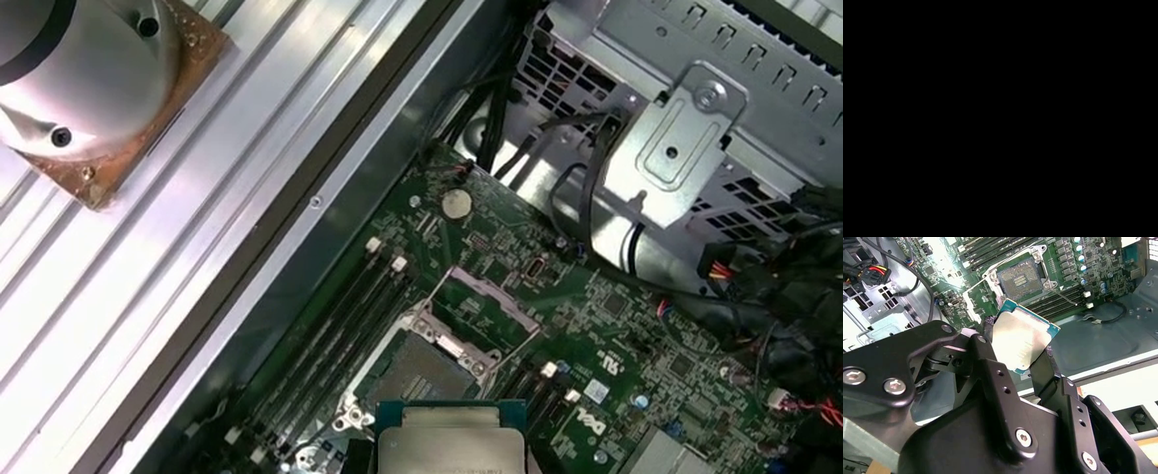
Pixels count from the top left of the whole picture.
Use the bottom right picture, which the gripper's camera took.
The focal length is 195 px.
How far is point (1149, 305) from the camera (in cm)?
23.4
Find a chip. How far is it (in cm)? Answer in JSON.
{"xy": [1022, 341], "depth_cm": 14.6}
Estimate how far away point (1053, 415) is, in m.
0.09
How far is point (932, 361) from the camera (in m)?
0.10
